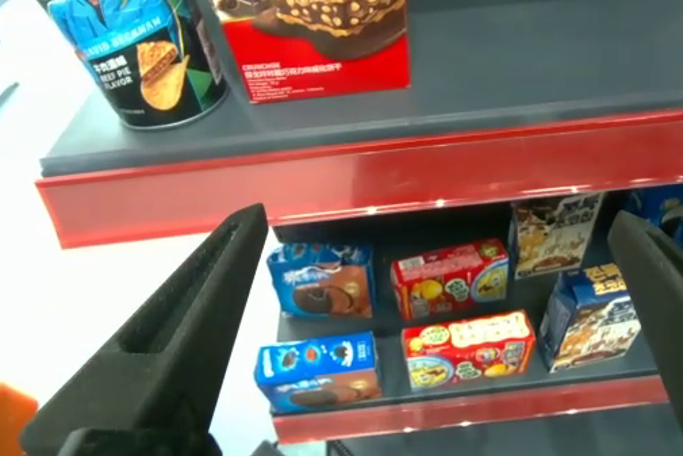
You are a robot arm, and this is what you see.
Q: Should the camera pan left to bring the orange box at (471, 349) to the centre of the shot?
1. no
2. yes
A: 1. no
Q: Which way should the red shelf lip slide to get farther from the centre of the photo, right or left?
1. right
2. left
A: 1. right
